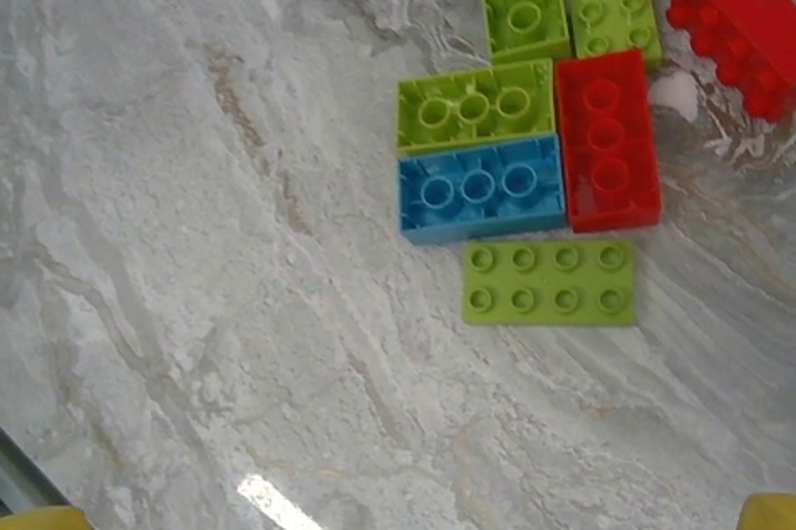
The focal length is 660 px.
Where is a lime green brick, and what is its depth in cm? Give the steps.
Pixel: (527, 19)
Edge pixels: (486, 27), (566, 14)
Size in the image = sqrt((566 - 486)**2 + (27 - 14)**2) = 81 px
Actual size ~ 3.2 cm
Depth = focal length * actual size / size in the image = 660 * 3.2 / 81 = 26.1 cm
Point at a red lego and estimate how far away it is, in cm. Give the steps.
Pixel: (600, 91)
Edge pixels: (597, 56), (616, 228)
Size in the image = sqrt((616 - 597)**2 + (228 - 56)**2) = 173 px
Actual size ~ 6.6 cm
Depth = focal length * actual size / size in the image = 660 * 6.6 / 173 = 25.2 cm
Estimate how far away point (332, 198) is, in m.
0.295
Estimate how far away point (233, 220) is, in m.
0.309
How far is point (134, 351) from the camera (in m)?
0.311
